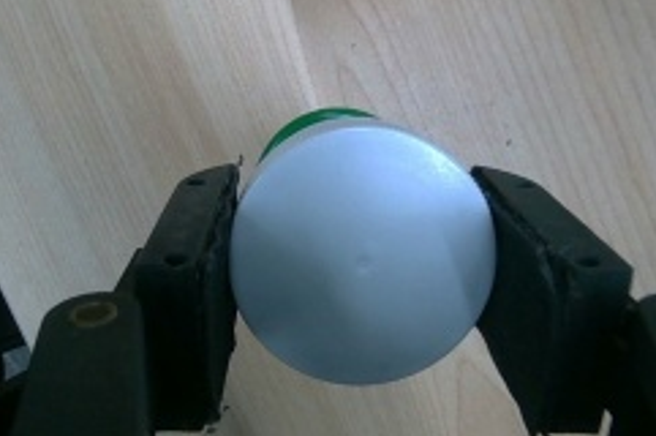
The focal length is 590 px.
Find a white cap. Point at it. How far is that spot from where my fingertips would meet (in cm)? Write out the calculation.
Where the fingertips would meet: pixel (347, 208), depth ≈ 11.2 cm
White cap: pixel (360, 257), depth ≈ 8.1 cm
Forward = object depth − fingertip depth = 8.1 − 11.2 = -3.1 cm
Right of the fingertips ≈ -0.1 cm
Down from the fingertips ≈ 0.5 cm
Distance = √(forward² + right² + down²) = √((-3.1)² + (-0.1)² + 0.5²) = 3.1 cm
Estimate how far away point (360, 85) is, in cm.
19.4
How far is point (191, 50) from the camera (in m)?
0.191
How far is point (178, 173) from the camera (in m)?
0.194
